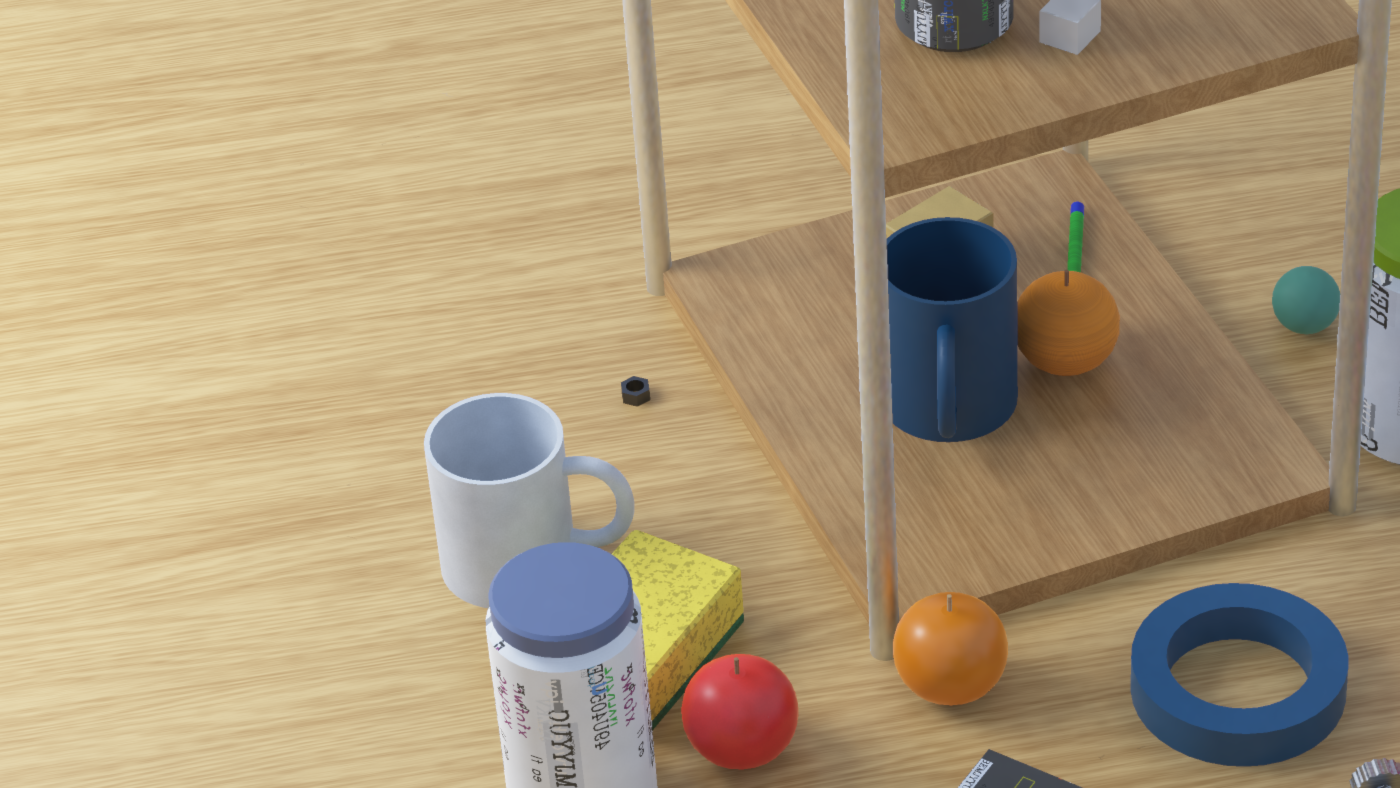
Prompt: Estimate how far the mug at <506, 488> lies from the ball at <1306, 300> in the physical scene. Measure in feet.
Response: 1.6

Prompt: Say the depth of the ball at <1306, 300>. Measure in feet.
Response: 7.3

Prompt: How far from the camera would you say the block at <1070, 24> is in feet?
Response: 6.3

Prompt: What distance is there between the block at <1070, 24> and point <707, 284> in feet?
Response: 1.4

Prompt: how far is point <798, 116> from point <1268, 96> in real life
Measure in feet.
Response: 1.0

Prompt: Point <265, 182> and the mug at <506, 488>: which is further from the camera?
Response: point <265, 182>

